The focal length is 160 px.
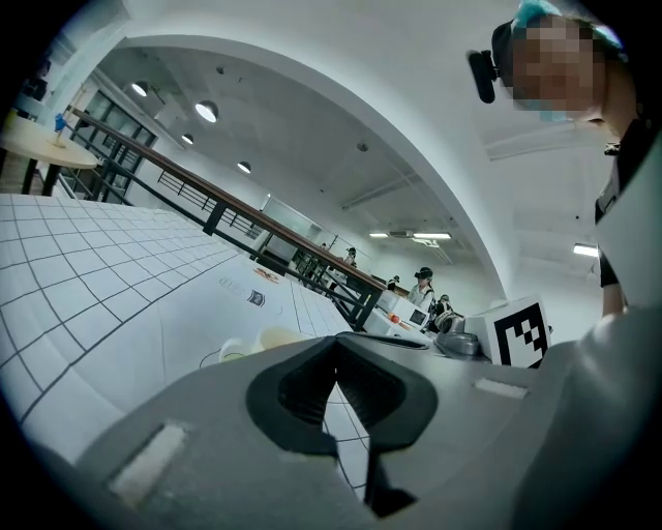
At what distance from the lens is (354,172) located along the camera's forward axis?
10.251 feet

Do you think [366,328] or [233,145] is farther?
[233,145]

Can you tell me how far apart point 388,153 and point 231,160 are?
4.27 metres

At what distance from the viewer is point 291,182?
4137mm

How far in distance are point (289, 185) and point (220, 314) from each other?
4637 mm

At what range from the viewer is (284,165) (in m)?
3.99

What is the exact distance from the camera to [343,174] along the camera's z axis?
3.35 metres

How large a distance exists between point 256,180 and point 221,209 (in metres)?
4.12

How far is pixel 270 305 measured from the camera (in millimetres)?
420

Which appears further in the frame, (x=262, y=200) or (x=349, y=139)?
(x=262, y=200)

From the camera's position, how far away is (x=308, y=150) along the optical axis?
3.06 metres

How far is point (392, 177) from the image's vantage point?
2704mm

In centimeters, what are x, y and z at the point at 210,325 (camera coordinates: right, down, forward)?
(-21.0, 10.9, 21.8)

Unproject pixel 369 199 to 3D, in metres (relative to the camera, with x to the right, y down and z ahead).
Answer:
(0.943, -1.587, 3.698)

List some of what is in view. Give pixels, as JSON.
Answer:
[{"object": "cup", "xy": [272, 339]}]

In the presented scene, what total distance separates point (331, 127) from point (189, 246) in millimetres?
2962

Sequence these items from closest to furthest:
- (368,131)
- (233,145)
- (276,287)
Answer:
(276,287) < (368,131) < (233,145)

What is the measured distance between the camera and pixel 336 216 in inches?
177.68
